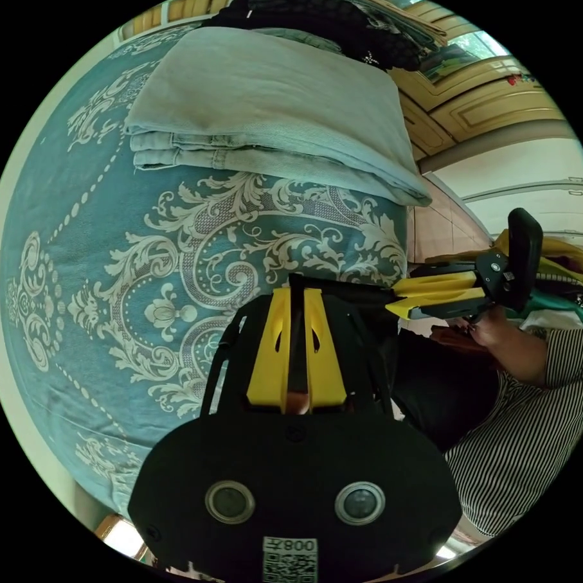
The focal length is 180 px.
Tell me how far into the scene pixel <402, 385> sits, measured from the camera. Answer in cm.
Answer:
I'd estimate 26.4 centimeters.
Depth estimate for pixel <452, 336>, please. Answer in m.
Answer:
That's 0.586 meters.
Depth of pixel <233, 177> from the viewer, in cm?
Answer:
Estimated at 17.5 centimeters.
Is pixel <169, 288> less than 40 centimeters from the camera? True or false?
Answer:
True.
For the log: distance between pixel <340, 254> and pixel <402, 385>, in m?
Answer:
Around 0.264 meters, point to point.
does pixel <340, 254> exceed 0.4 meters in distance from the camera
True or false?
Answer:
False.
